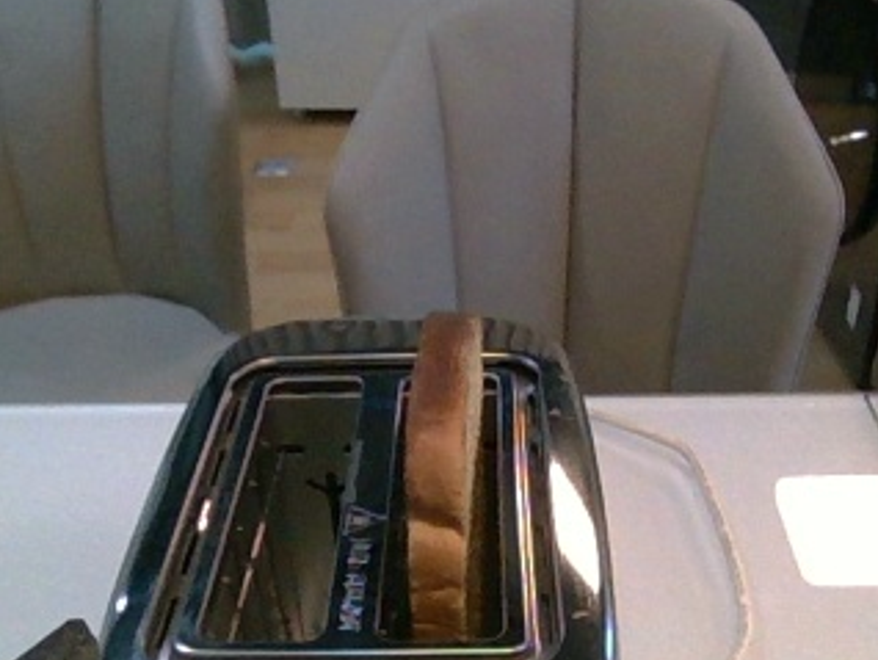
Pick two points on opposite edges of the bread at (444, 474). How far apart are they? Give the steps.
Real size ≈ 2.2 cm
Opposite edges: (405, 471), (476, 477)
Apparent size = sqrt((476 - 405)^2 + (477 - 471)^2) = 71 px
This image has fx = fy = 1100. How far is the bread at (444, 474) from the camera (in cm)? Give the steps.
Depth = focal length * real size / apparent size = 1100 * 2.2 / 71 = 34.1 cm
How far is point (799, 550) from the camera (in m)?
0.632
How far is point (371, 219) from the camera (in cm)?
103.5
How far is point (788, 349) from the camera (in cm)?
109.1
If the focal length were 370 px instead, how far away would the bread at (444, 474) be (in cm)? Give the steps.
Depth = focal length * real size / apparent size = 370 * 2.2 / 71 = 11.5 cm
